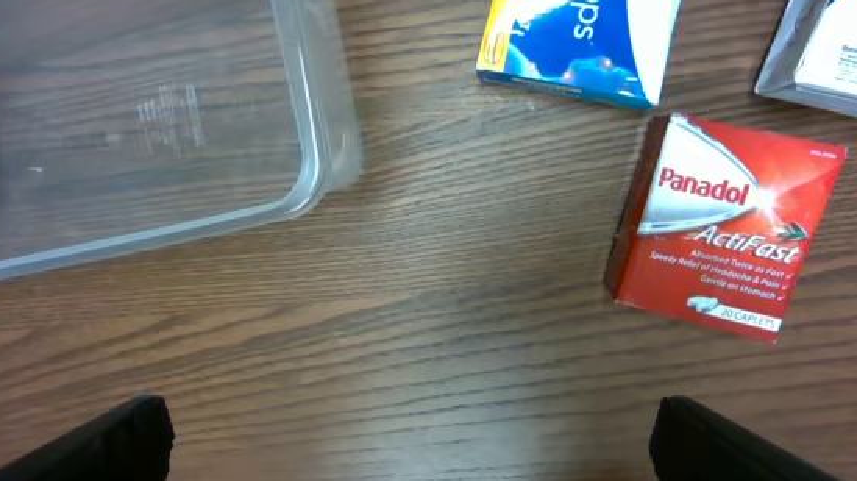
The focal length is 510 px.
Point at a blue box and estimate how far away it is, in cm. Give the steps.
Position in the image: (584, 13)
Endpoints: (494, 3), (671, 36)
Apparent size = sqrt((671 - 494)^2 + (36 - 3)^2) = 180 px
Real size: about 7.6 cm
Depth = focal length * real size / apparent size = 510 * 7.6 / 180 = 21.5 cm
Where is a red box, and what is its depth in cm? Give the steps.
Position in the image: (732, 183)
Endpoints: (697, 322), (749, 130)
Apparent size = sqrt((749 - 697)^2 + (322 - 130)^2) = 199 px
Real size: about 8.5 cm
Depth = focal length * real size / apparent size = 510 * 8.5 / 199 = 21.8 cm
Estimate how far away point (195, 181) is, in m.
0.296
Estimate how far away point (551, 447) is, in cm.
27.3
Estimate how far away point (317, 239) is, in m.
0.285
